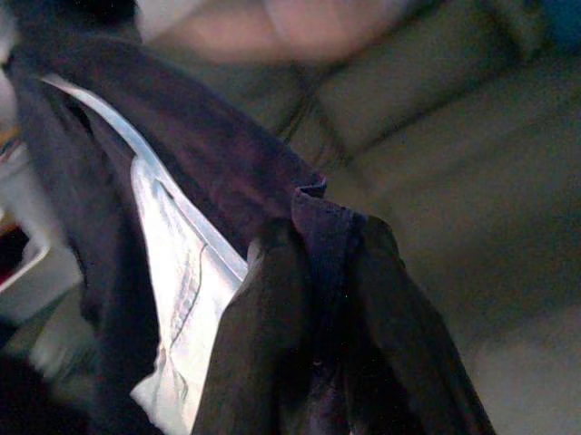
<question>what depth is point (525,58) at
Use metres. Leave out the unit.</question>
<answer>0.890</answer>
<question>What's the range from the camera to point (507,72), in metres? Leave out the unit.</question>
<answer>0.916</answer>
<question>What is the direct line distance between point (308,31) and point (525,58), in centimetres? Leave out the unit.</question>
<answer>53.7</answer>
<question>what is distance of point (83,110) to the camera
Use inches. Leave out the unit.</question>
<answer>8.0</answer>
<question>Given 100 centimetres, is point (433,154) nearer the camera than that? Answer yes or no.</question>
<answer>yes</answer>
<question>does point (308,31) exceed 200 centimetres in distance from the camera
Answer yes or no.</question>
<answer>no</answer>
